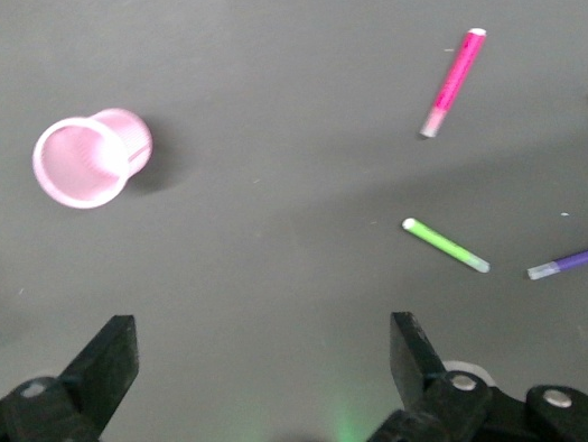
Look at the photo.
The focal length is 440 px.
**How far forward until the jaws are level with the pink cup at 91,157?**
35.7 centimetres

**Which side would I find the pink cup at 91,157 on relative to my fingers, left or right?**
Left

